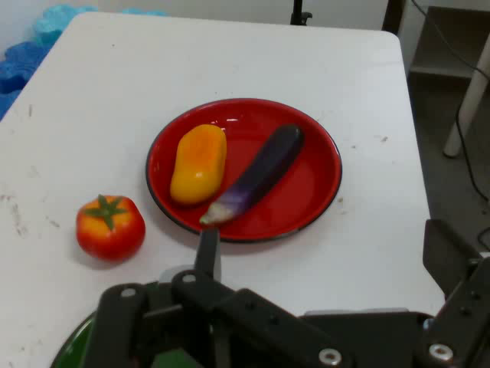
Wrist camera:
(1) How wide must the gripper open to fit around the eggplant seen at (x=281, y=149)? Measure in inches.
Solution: 1.5 inches
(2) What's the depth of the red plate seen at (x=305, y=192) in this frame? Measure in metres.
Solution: 0.574 metres
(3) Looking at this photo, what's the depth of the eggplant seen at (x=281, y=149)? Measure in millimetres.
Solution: 574 millimetres
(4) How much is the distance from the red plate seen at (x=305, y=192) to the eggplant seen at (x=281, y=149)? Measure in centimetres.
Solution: 6.1 centimetres
